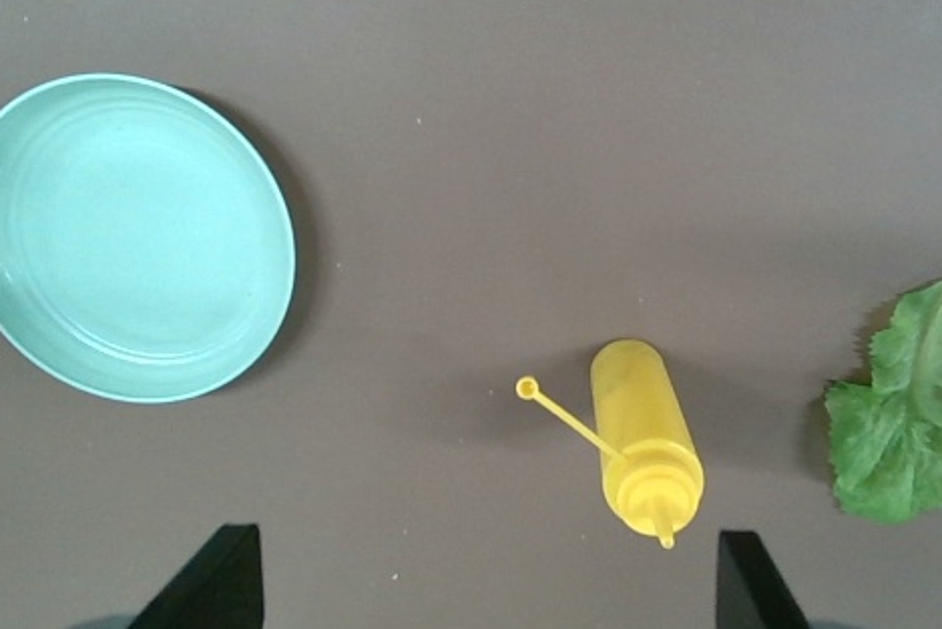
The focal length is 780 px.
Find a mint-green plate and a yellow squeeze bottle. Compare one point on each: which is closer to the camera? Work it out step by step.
Mint-green plate: pixel (125, 230), depth ≈ 47.4 cm
Yellow squeeze bottle: pixel (651, 467), depth ≈ 35.3 cm
Depths: 35.3 < 47.4
Answer: yellow squeeze bottle
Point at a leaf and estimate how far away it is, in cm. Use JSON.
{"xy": [910, 437], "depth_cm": 49.8}
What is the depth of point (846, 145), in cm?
46.1
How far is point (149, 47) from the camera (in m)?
0.450
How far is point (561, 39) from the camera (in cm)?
44.7
